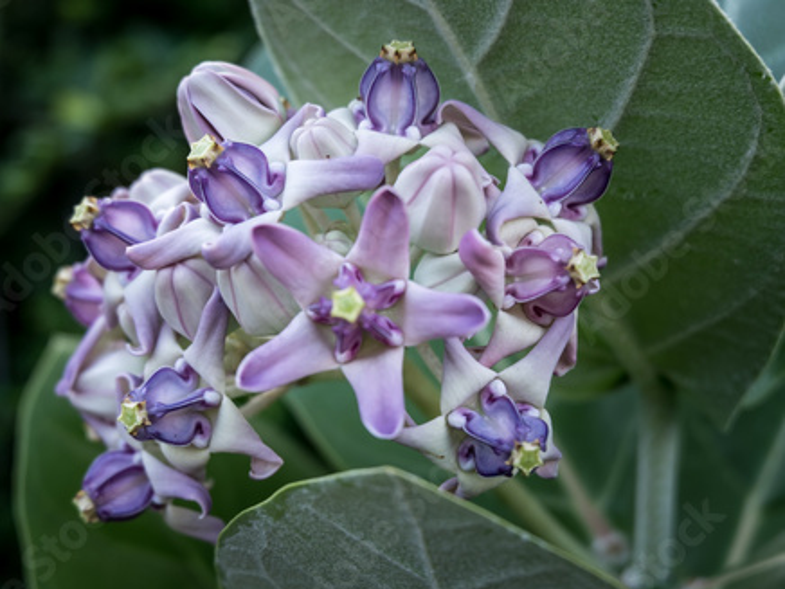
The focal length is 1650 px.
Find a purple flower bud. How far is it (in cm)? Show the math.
Pixel: (229, 105)
Opposite edges: (179, 94), (285, 116)
Size in pixels = sqrt((285 - 179)^2 + (116 - 94)^2) = 108 px
True size ≈ 1.8 cm
Distance = focal length * true size / size in pixels = 1650 * 1.8 / 108 = 27.5 cm
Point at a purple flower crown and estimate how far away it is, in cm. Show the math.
Pixel: (332, 285)
Opposite edges: (67, 366), (602, 193)
Size in pixels = sqrt((602 - 67)^2 + (366 - 193)^2) = 562 px
True size ≈ 8.9 cm
Distance = focal length * true size / size in pixels = 1650 * 8.9 / 562 = 26.1 cm
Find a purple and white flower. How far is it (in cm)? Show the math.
Pixel: (355, 312)
Opposite edges: (236, 373), (470, 296)
Size in pixels = sqrt((470 - 236)^2 + (373 - 296)^2) = 246 px
True size ≈ 3.7 cm
Distance = focal length * true size / size in pixels = 1650 * 3.7 / 246 = 24.8 cm
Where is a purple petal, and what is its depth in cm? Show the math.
Pixel: (288, 357)
Opposite edges: (236, 382), (326, 337)
Size in pixels = sqrt((326 - 236)^2 + (382 - 337)^2) = 101 px
True size ≈ 1.5 cm
Distance = focal length * true size / size in pixels = 1650 * 1.5 / 101 = 24.5 cm
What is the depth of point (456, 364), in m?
0.253
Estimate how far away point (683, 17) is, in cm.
26.3
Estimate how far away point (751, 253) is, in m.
0.284
